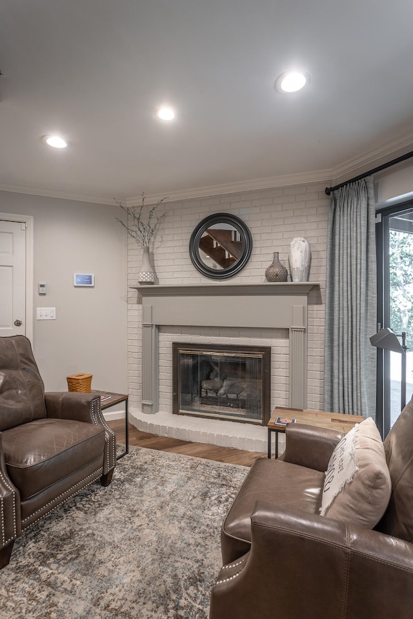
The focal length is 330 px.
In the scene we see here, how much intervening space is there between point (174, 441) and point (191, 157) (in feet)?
8.52

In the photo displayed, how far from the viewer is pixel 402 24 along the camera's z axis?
1462 millimetres

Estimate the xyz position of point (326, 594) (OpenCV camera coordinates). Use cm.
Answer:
(34, 82, 96)

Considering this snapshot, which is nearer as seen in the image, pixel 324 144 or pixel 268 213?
pixel 324 144

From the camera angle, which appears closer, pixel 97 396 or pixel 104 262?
pixel 97 396

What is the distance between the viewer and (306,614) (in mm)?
975

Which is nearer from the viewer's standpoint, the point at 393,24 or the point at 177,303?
the point at 393,24

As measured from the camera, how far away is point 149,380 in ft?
12.0

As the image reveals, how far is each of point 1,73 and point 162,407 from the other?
3122 mm

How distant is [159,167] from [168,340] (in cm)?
176

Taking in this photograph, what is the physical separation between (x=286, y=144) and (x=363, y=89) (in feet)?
2.28

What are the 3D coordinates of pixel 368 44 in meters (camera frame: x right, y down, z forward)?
(0.77, -1.25, 1.58)

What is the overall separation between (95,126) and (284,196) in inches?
70.3

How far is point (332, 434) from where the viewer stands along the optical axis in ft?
5.79

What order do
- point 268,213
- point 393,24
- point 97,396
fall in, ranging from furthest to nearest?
point 268,213
point 97,396
point 393,24

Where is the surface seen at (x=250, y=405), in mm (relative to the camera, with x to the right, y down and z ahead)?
(452, 980, 3404)

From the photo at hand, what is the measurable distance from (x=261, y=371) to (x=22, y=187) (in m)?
3.08

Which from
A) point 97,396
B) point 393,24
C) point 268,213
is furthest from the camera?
point 268,213

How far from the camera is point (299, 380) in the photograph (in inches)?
121

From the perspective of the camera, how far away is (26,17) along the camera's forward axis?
1.43 m

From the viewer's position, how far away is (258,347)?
3307 millimetres

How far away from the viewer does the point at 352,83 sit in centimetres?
185

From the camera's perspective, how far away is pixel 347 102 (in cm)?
204
